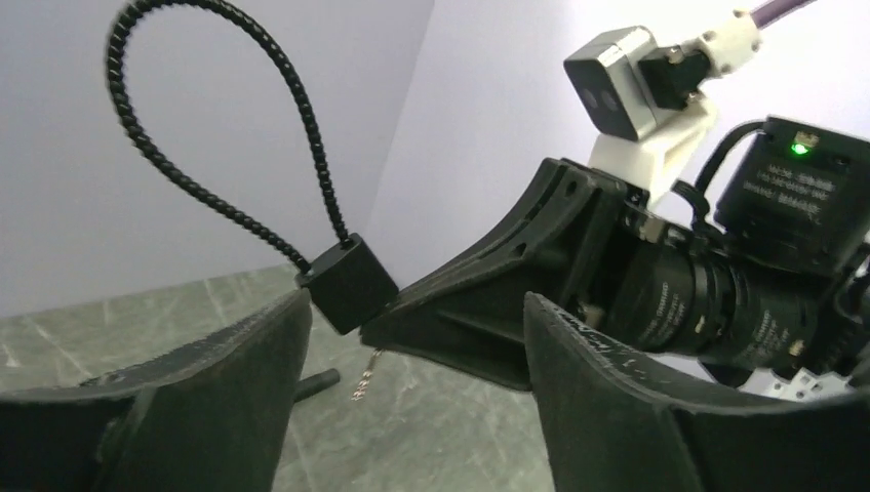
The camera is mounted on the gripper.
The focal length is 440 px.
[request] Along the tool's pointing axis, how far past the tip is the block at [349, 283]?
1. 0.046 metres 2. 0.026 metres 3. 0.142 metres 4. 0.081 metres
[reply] 2.
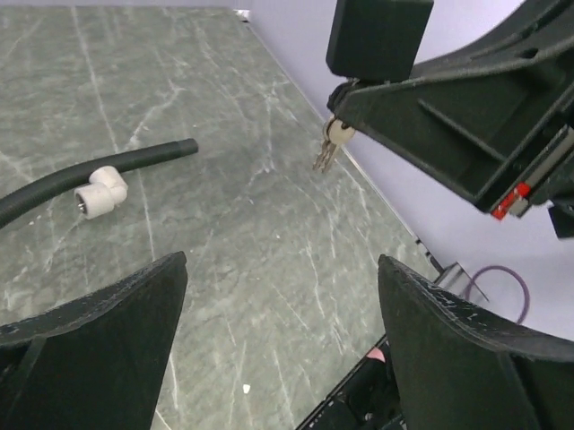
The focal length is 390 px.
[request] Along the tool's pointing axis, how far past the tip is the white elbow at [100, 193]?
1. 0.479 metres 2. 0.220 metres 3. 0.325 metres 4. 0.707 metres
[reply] 2.
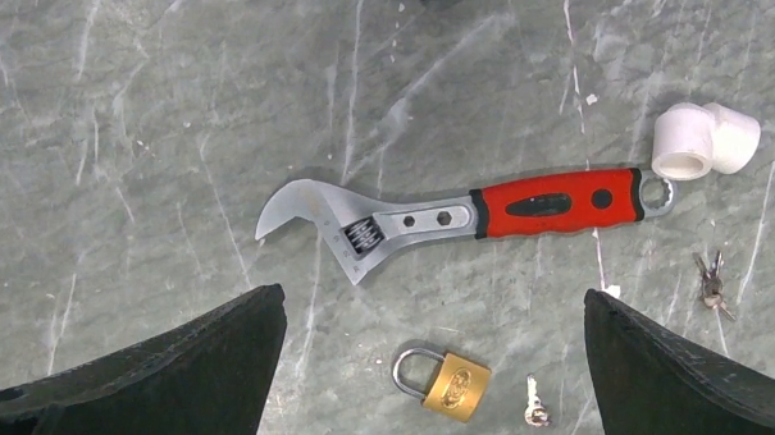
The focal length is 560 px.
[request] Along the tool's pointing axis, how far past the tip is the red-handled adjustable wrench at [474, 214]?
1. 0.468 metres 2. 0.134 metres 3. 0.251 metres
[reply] 2.
